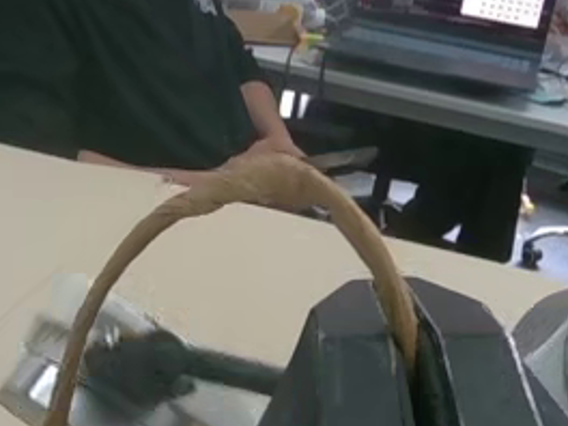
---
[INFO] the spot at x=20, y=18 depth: 963 millimetres.
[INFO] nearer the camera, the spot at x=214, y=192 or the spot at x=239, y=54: The spot at x=214, y=192.
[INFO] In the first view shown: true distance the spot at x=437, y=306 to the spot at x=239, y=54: 1152 millimetres.
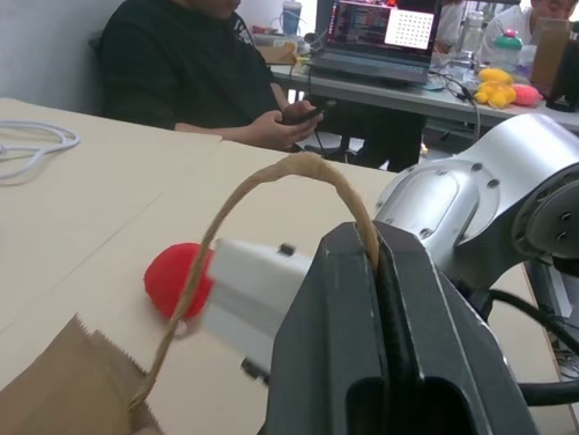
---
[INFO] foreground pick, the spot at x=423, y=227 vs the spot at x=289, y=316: The spot at x=289, y=316.
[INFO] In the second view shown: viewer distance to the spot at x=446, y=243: 205 millimetres.
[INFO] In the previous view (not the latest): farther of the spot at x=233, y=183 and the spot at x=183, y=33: The spot at x=183, y=33.
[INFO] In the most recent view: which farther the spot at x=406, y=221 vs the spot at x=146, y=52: The spot at x=146, y=52.
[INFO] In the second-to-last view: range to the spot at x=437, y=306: 83 millimetres.
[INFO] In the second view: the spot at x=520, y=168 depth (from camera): 213 millimetres.
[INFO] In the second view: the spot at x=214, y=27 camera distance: 1017 millimetres.
